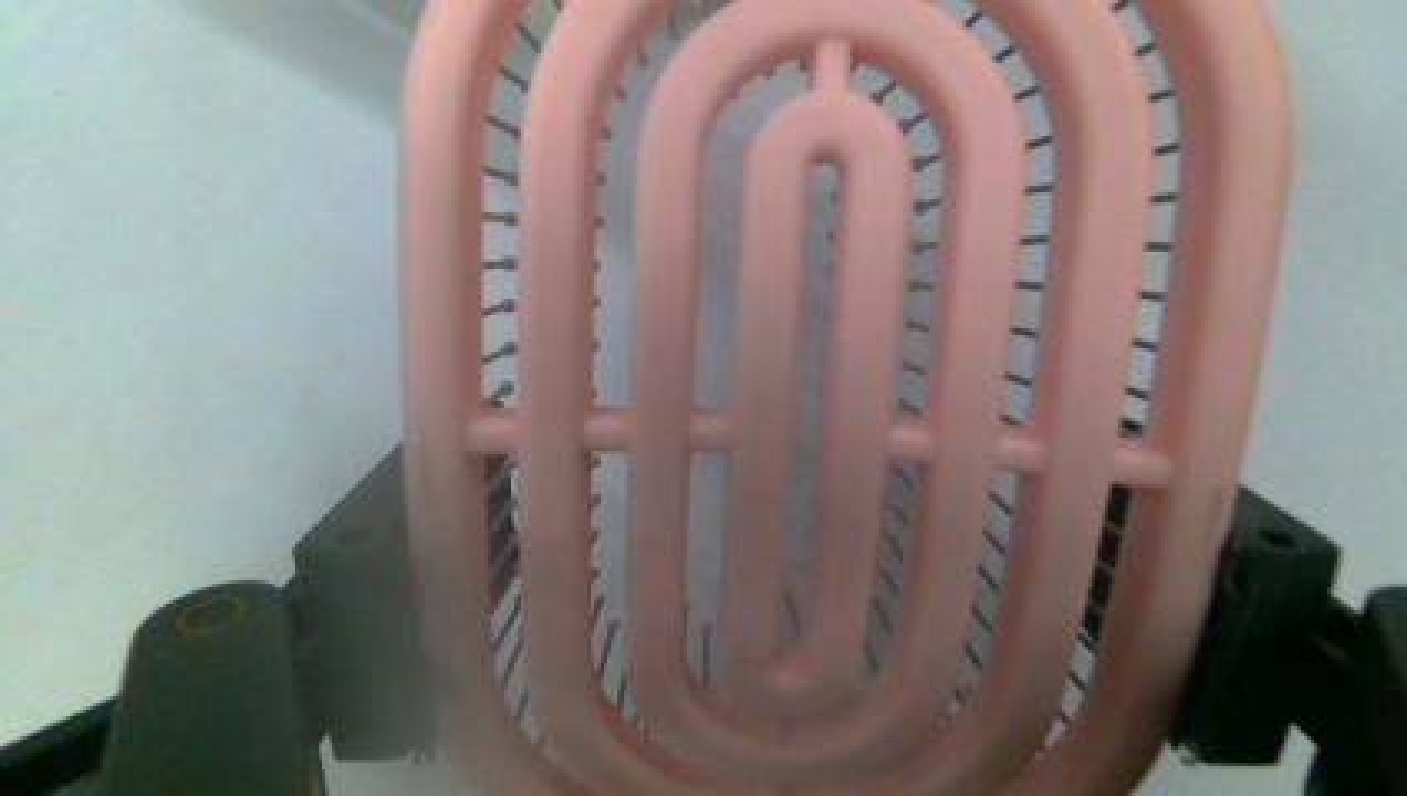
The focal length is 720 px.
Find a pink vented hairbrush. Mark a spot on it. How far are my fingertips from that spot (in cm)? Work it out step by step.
Where the fingertips would meet: pixel (759, 452), depth ~ 11.2 cm
Pink vented hairbrush: pixel (778, 406), depth ~ 6.3 cm
Forward = object depth - fingertip depth = 6.3 - 11.2 = -4.9 cm
Right of the fingertips ~ -0.2 cm
Down from the fingertips ~ -0.8 cm
Straight-line distance = sqrt(forward**2 + right**2 + down**2) = sqrt((-4.9)**2 + (-0.2)**2 + (-0.8)**2) = 5.0 cm
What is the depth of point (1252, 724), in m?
0.07
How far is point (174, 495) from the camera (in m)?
0.14
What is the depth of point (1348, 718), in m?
0.06
